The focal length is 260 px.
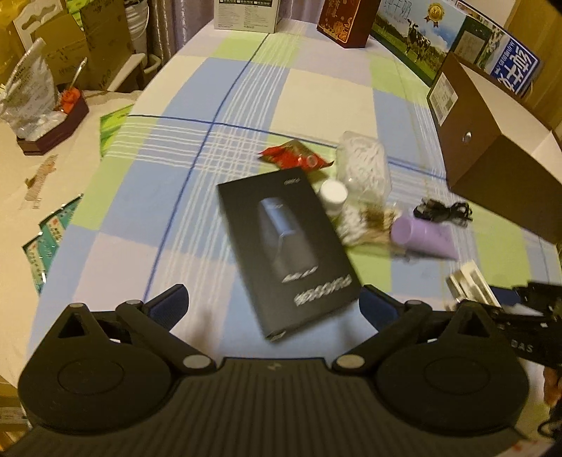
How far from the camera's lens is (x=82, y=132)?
0.630 m

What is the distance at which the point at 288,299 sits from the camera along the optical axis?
6.81 inches

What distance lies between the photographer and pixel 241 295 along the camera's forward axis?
21.5cm

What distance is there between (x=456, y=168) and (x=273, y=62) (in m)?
0.338

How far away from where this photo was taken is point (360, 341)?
0.672 ft

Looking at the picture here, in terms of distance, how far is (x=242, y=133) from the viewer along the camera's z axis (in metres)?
0.304

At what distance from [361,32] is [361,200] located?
0.431 m

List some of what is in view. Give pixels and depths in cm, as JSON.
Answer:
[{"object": "checked tablecloth", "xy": [246, 105], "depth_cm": 32.9}]

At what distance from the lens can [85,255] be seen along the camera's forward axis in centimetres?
20.8

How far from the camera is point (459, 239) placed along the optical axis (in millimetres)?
270

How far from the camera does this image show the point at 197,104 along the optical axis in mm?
322

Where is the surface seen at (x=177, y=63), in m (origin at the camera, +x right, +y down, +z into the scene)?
(-0.166, -0.274, 0.368)

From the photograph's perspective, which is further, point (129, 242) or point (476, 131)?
point (476, 131)

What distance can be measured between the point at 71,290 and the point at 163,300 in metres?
0.166

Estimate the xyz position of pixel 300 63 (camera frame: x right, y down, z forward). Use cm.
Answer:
(4.5, -28.0, 39.9)

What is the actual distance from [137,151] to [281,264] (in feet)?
0.736

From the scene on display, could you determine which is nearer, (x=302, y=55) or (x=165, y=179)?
(x=165, y=179)

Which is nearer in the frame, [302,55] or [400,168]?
[400,168]
